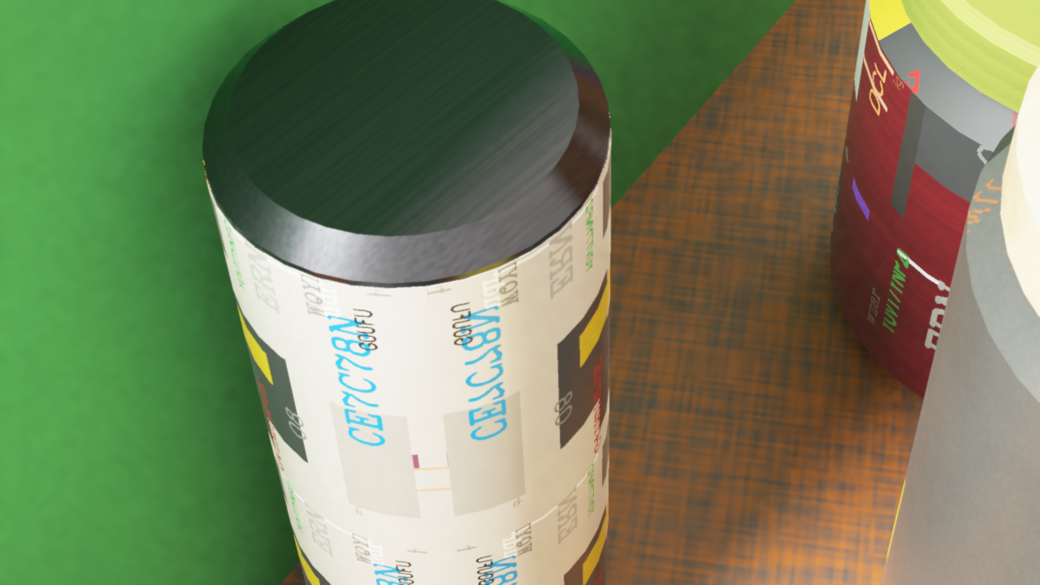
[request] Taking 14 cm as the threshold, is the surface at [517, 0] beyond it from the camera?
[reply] Yes
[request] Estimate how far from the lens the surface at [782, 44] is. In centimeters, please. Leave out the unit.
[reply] 43.1
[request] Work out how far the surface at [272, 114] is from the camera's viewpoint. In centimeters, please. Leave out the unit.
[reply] 23.3
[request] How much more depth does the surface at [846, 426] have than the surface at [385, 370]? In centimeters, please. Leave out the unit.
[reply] 12.8
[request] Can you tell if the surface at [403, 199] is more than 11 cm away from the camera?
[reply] Yes
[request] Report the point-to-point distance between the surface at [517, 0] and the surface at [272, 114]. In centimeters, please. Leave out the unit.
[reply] 9.7
